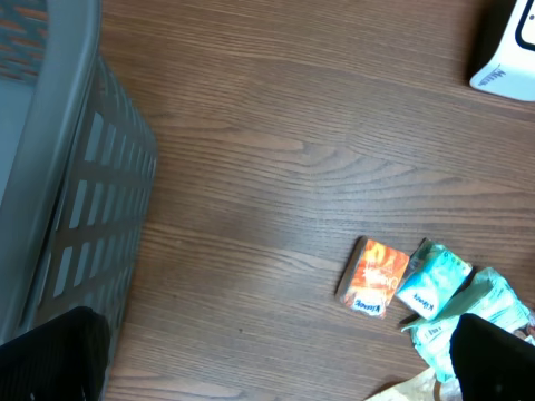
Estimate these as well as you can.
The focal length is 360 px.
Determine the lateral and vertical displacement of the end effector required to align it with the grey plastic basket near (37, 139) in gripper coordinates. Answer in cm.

8 centimetres to the left; 4 centimetres up.

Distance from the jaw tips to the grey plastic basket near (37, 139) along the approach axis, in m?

~0.04 metres.

